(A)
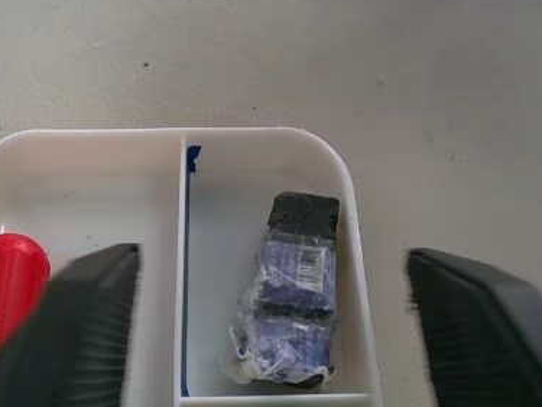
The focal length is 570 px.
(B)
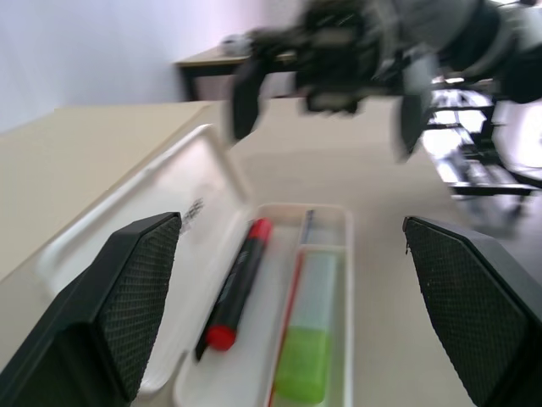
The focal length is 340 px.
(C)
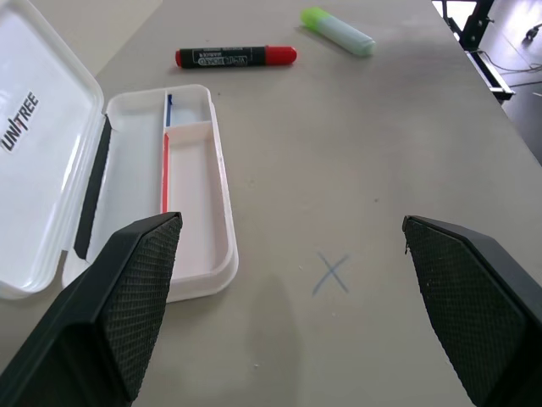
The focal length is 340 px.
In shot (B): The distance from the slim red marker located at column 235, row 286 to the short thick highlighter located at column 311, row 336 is 7.1 cm.
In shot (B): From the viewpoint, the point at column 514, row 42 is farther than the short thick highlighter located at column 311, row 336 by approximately 6.6 cm.
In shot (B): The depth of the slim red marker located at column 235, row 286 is 25.8 cm.
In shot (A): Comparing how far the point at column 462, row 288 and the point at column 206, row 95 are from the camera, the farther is the point at column 206, row 95.
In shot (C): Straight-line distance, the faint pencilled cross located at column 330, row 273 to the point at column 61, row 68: 24.3 cm.
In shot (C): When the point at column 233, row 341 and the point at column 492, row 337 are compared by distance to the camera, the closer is the point at column 492, row 337.
